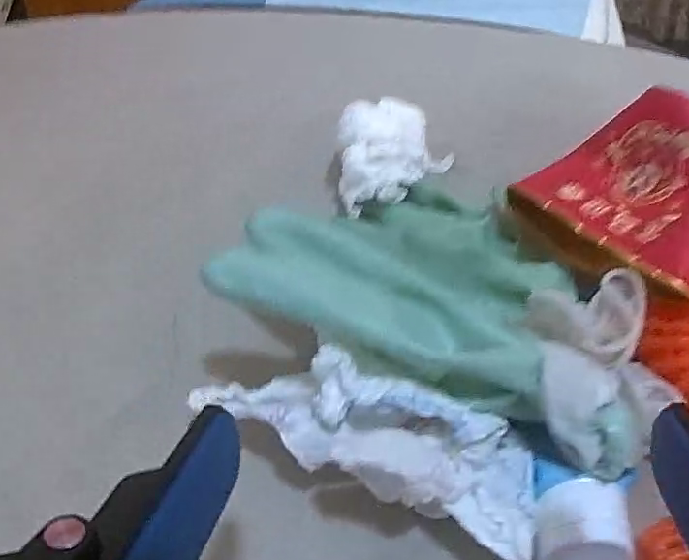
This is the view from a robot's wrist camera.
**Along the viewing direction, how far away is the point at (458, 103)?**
38.5 cm, roughly.

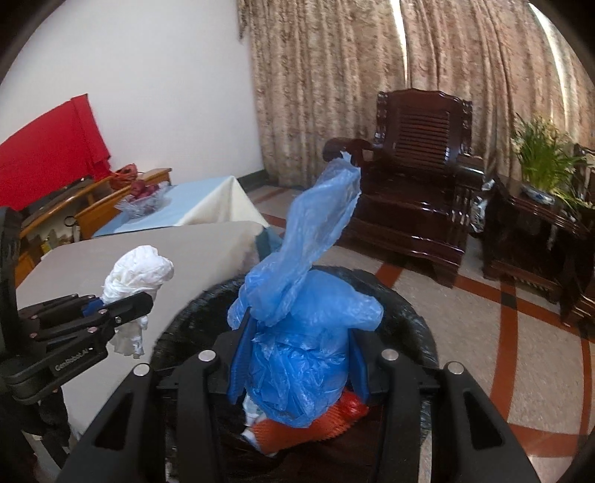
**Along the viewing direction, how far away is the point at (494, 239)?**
95.0 cm, roughly.

